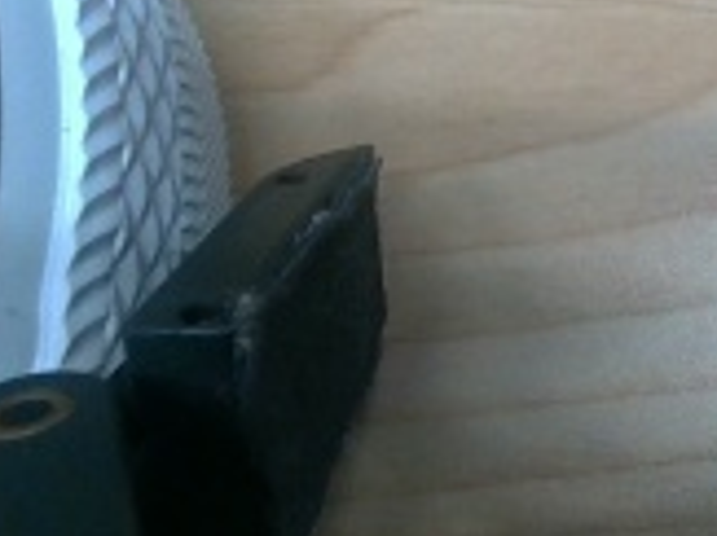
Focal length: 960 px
Looking through the camera, pixel (72, 142) is about 8.4 centimeters away.
Seen from the camera, pixel (279, 217) lies at a depth of 8.1 centimeters.
In the depth comparison of pixel (406, 125) and pixel (169, 445), the closer one is pixel (169, 445).
Looking through the camera, pixel (63, 410) is about 6.7 centimeters away.
